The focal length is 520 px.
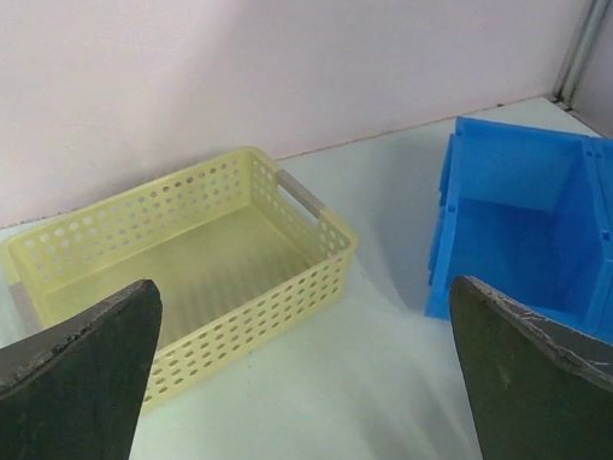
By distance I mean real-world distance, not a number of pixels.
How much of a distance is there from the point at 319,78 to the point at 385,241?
0.799ft

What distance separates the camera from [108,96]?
1.981 ft

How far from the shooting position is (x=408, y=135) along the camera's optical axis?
2.625 feet

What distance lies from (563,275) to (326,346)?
268 mm

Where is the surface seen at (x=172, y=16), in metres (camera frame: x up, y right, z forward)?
(0.239, -0.149, 0.576)

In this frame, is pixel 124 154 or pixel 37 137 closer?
pixel 37 137

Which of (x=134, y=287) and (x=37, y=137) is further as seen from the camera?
(x=37, y=137)

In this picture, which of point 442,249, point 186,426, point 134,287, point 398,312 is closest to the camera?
point 134,287

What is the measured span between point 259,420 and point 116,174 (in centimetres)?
37.9

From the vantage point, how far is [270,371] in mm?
498

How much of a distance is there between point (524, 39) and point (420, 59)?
0.192 meters

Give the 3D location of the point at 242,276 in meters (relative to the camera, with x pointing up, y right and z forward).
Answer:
(-0.052, -0.071, 0.583)

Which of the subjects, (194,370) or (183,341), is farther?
(194,370)

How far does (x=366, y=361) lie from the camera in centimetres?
50.7

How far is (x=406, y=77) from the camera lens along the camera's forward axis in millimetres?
762

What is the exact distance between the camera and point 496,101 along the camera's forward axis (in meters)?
0.871

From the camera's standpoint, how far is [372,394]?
482mm

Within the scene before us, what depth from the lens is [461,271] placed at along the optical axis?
588 mm

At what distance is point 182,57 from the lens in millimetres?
609

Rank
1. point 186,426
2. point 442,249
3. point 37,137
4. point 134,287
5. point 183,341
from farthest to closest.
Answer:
point 37,137, point 442,249, point 186,426, point 183,341, point 134,287

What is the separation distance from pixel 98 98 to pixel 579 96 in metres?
0.793

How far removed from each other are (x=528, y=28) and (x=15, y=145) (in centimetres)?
74.1

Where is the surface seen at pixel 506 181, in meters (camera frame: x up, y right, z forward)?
(0.061, 0.251, 0.649)
